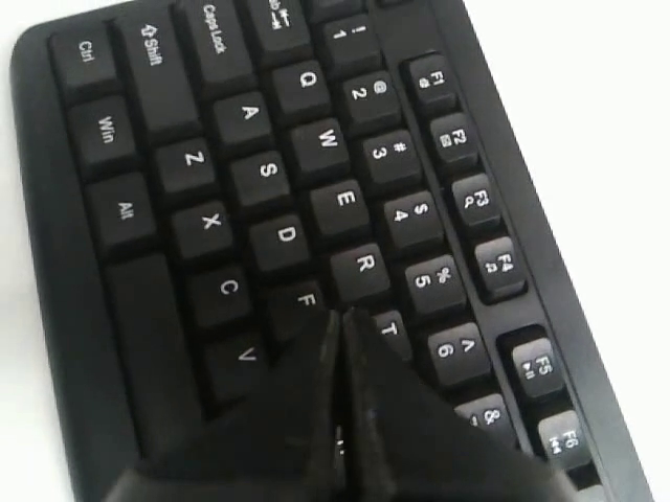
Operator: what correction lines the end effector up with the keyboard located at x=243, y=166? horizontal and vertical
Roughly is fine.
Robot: 0.03 m to the left, then 0.04 m up
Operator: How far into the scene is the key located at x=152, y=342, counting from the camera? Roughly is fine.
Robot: Around 0.14 m
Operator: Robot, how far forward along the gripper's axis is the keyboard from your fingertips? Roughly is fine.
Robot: Around 0.04 m
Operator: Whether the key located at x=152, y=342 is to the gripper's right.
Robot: No
